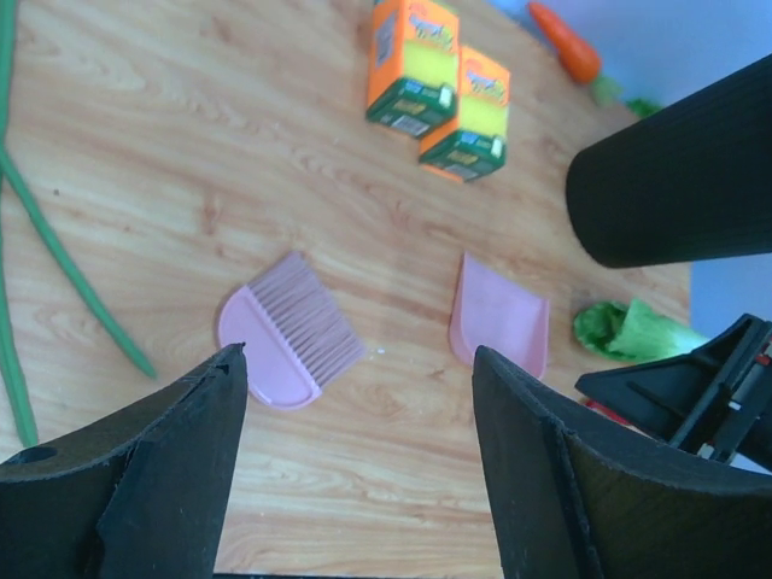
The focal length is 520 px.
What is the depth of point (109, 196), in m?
0.414
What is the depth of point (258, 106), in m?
0.494
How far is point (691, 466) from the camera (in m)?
0.071
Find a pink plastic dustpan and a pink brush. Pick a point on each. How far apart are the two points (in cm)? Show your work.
Pink plastic dustpan: at (499, 314), depth ≈ 62.3 cm
Pink brush: at (282, 316), depth ≈ 47.6 cm
Gap across the image ≈ 23.6 cm
Depth gap = 62.3 - 47.6 = 14.7 cm
Straight-line distance = √(gap across the image² + depth gap²) = √(23.6² + 14.7²) = 27.8 cm
